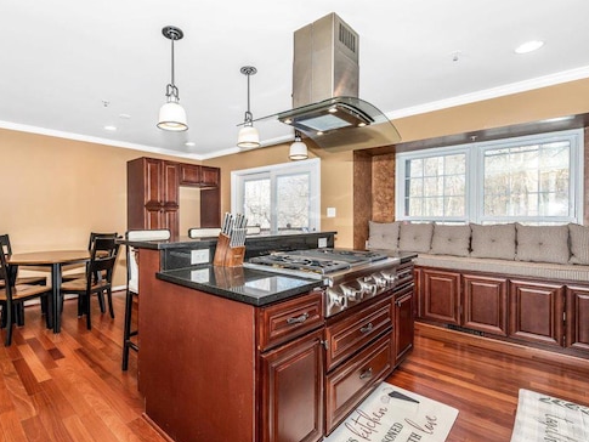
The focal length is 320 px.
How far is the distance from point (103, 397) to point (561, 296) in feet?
12.4

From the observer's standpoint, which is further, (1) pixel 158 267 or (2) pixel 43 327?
(2) pixel 43 327

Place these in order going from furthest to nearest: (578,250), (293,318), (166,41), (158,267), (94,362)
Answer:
(578,250), (94,362), (166,41), (158,267), (293,318)

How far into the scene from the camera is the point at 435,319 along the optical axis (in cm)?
360

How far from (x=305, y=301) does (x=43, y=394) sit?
2067mm

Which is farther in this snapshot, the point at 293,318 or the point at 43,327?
the point at 43,327

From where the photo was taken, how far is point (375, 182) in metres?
4.76

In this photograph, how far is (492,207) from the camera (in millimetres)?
3934

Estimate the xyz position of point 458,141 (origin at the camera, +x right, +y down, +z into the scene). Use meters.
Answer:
(1.89, -0.94, 3.86)

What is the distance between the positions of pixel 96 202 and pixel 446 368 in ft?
17.1

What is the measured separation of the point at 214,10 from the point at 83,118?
3.01 metres

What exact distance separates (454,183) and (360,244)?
1398mm

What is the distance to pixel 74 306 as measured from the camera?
4.31 metres

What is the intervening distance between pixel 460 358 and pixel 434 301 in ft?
2.38

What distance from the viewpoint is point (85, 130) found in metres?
4.45

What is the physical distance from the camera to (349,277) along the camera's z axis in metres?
1.88

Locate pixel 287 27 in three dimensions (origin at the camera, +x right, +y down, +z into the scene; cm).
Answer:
(-6, -131, 210)

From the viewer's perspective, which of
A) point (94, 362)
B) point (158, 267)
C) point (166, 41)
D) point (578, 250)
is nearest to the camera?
point (158, 267)

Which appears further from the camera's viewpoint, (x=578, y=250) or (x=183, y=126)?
(x=578, y=250)

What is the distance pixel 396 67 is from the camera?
2768 mm

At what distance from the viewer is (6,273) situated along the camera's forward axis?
2.89m

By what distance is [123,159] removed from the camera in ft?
17.3

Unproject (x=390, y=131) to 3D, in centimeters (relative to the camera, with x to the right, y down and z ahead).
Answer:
(74, -70, 254)
